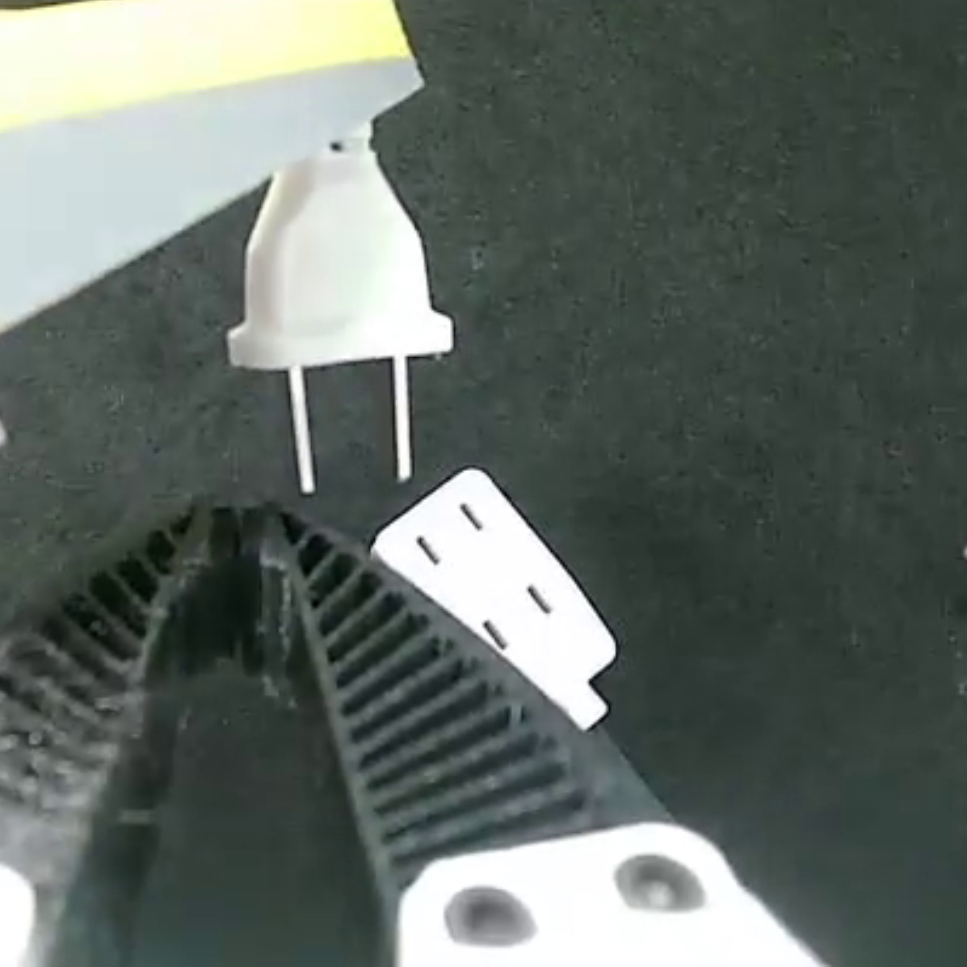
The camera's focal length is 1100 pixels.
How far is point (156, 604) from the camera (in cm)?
10.7
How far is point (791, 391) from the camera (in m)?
0.26
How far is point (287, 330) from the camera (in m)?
0.12
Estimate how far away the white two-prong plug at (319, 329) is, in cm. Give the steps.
Actual span: about 2.3 cm
Edge pixels: (239, 365), (428, 283)
Apparent span = sqrt((428 - 239)^2 + (365 - 283)^2) = 206 px
Depth = focal length * actual span / apparent span = 1100 * 2.3 / 206 = 12.3 cm
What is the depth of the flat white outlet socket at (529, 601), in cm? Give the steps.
Actual span: about 5.0 cm
Edge pixels: (416, 502), (606, 668)
Apparent span = sqrt((606 - 416)^2 + (668 - 502)^2) = 252 px
Depth = focal length * actual span / apparent span = 1100 * 5.0 / 252 = 21.8 cm
